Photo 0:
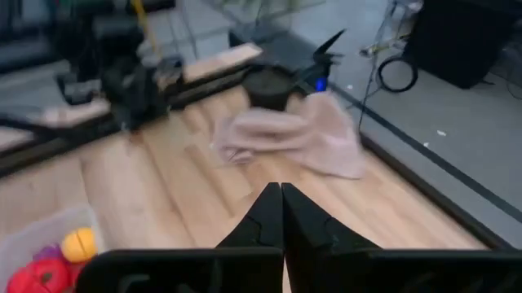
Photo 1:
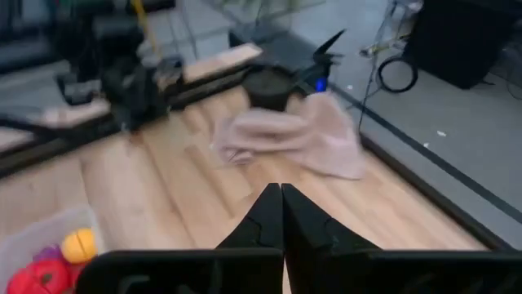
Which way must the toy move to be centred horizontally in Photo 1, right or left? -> right
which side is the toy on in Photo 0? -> left
